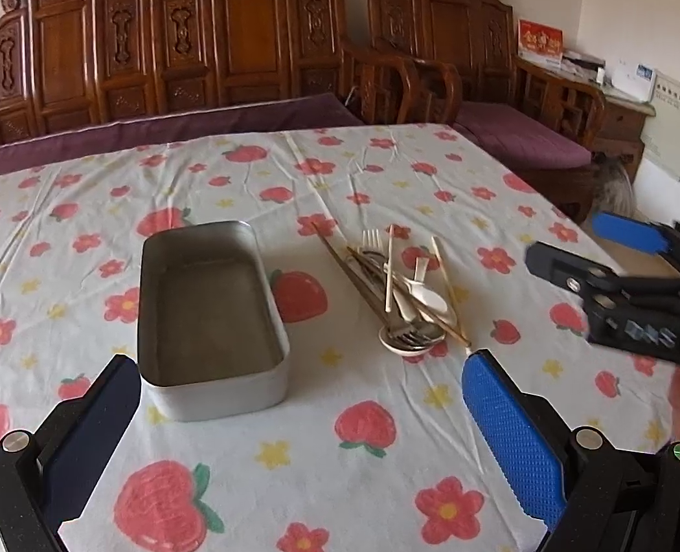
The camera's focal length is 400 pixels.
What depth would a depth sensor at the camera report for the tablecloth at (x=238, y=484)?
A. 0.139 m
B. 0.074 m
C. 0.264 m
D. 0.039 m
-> C. 0.264 m
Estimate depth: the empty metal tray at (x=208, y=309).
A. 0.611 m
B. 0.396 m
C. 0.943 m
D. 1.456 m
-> B. 0.396 m
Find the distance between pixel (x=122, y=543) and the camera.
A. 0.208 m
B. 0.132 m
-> A. 0.208 m
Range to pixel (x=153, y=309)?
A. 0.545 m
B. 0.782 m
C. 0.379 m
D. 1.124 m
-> C. 0.379 m
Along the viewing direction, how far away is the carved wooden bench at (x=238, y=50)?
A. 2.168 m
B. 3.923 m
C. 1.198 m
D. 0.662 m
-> C. 1.198 m
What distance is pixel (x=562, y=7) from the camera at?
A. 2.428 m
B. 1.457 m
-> B. 1.457 m
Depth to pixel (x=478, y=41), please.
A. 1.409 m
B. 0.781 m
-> A. 1.409 m
